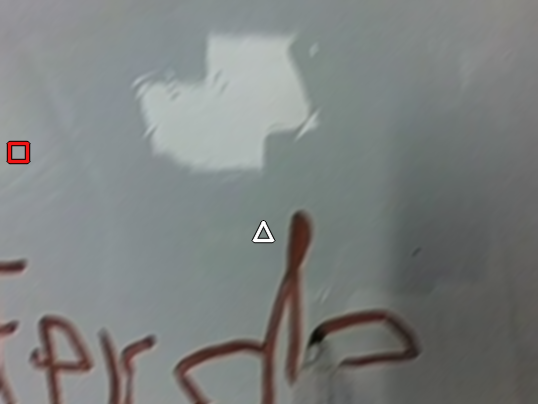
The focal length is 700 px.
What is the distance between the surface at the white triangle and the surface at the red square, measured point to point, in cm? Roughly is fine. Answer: 6
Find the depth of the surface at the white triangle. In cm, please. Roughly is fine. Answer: 15
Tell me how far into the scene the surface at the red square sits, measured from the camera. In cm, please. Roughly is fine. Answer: 16
